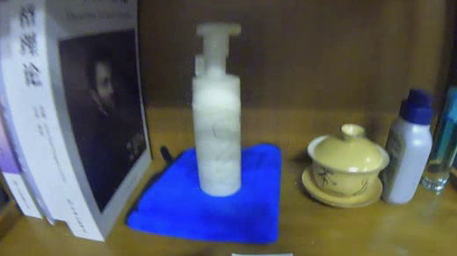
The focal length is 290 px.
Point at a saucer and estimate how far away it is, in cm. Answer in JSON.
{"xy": [340, 201], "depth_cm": 26.5}
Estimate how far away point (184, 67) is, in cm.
30.8
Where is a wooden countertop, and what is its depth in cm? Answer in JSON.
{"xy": [446, 252], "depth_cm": 21.1}
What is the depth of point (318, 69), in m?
0.318
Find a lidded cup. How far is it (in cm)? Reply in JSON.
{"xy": [346, 160], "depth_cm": 25.0}
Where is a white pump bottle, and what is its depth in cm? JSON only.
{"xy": [216, 122], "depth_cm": 23.1}
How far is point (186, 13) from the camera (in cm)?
27.6
